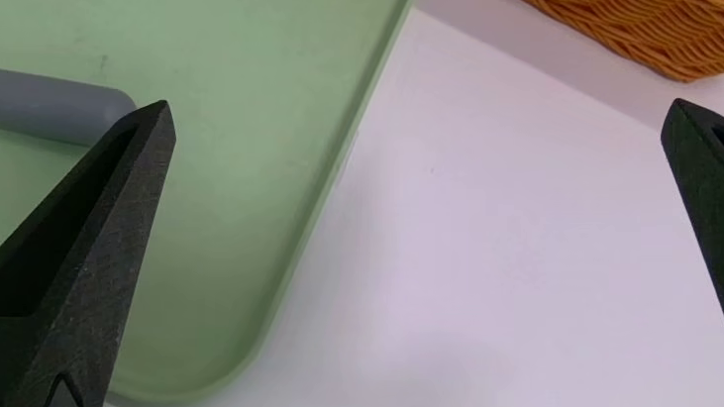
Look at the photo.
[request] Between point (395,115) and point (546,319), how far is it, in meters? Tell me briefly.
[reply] Approximately 0.11 meters.
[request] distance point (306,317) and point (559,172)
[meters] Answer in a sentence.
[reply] The distance is about 0.15 meters.
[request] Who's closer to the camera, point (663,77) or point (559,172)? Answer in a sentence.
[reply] Point (559,172) is the nearer one.
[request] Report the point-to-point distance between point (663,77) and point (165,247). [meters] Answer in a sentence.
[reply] The distance is about 0.29 meters.
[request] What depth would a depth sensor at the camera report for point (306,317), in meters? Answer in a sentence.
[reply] It's 0.25 meters away.
